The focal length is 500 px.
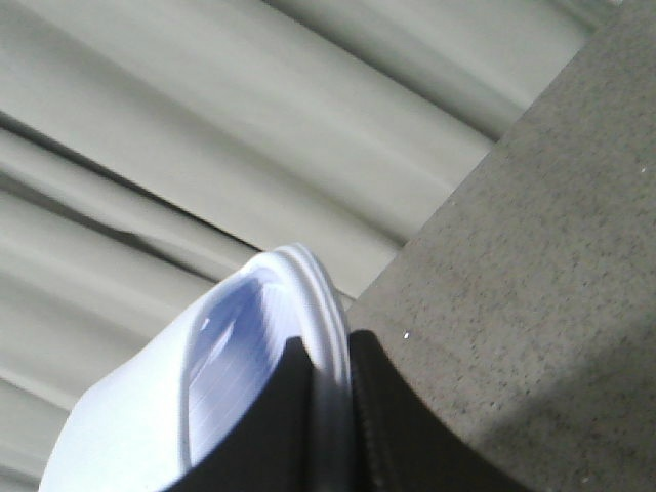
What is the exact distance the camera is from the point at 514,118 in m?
0.54

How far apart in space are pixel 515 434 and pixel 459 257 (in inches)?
7.69

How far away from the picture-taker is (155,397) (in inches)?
6.27

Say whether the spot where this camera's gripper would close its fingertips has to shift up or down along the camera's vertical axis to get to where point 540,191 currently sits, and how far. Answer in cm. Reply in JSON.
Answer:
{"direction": "up", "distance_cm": 7.0}

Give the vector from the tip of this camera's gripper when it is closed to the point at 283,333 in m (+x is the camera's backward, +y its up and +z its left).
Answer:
(-0.032, 0.003, 0.015)

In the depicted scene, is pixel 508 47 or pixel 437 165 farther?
pixel 437 165

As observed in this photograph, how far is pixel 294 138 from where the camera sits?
1.876 feet

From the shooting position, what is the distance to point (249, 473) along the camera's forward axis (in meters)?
0.07

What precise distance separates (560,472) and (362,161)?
376mm

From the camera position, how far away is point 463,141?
0.54 meters

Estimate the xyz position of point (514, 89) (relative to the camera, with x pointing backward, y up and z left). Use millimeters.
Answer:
(-514, 148, -185)

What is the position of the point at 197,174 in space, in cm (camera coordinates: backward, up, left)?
(-56.3, 6.8, 15.1)

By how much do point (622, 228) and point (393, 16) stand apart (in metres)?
0.29

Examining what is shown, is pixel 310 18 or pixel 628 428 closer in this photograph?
pixel 628 428

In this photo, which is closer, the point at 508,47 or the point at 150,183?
the point at 508,47

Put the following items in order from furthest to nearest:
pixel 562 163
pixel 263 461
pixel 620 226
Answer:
pixel 562 163, pixel 620 226, pixel 263 461

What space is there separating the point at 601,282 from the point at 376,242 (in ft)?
1.03

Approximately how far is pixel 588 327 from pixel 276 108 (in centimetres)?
37.9

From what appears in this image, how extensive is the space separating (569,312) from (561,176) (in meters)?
0.13

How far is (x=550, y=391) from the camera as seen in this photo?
0.31 metres

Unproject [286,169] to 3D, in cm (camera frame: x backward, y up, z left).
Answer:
(-58.8, 7.7, 5.3)

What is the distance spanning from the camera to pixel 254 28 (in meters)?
0.49

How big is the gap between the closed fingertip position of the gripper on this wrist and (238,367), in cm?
5.4

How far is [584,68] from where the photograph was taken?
467 mm

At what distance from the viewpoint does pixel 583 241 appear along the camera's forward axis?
354 millimetres

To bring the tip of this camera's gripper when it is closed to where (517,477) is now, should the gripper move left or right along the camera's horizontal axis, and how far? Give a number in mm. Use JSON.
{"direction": "right", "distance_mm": 110}

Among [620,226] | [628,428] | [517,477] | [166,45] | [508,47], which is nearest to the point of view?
[628,428]
